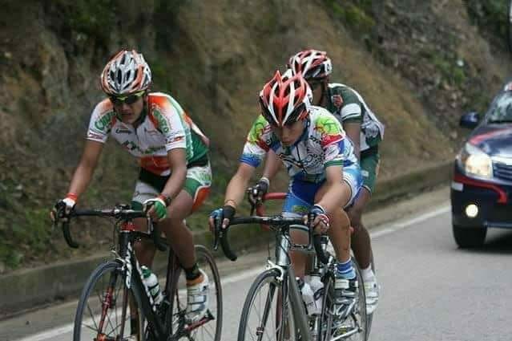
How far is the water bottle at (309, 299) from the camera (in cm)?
1271.9
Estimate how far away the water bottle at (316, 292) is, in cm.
1314.8
